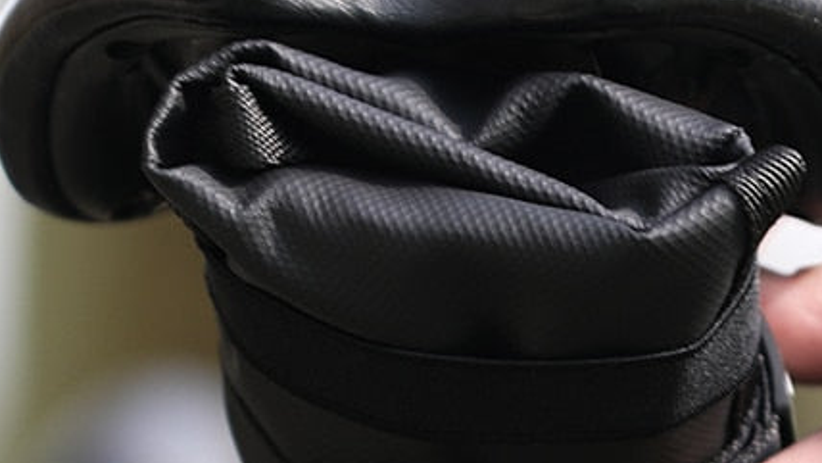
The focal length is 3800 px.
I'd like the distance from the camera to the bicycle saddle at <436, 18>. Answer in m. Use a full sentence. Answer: The bicycle saddle at <436, 18> lies at roughly 0.589 m from the camera.
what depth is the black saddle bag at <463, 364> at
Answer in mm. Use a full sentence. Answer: The black saddle bag at <463, 364> lies at roughly 598 mm from the camera.
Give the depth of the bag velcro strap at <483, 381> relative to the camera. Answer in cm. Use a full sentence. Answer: In camera coordinates, the bag velcro strap at <483, 381> has a depth of 60.1 cm.
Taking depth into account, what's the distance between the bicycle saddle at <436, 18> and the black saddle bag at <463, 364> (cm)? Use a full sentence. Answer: Measured in 3D, the distance from the bicycle saddle at <436, 18> to the black saddle bag at <463, 364> is 5.4 cm.
